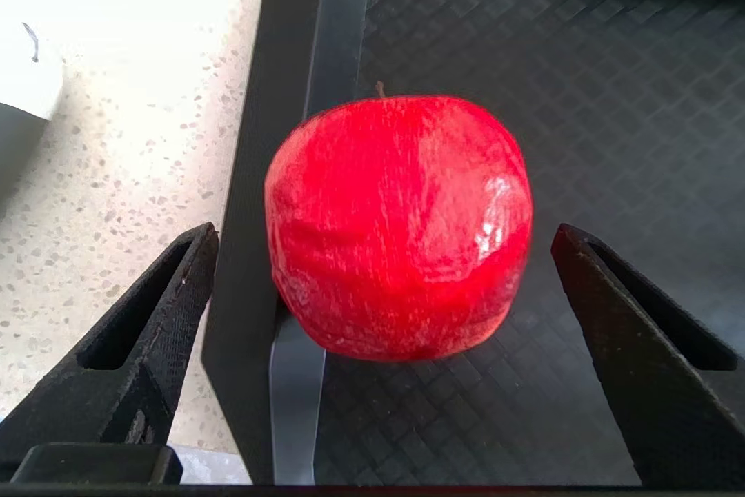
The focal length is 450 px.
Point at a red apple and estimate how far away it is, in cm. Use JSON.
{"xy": [396, 192], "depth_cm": 10.2}
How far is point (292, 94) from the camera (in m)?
0.182
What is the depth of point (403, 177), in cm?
10.2
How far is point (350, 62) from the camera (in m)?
0.199
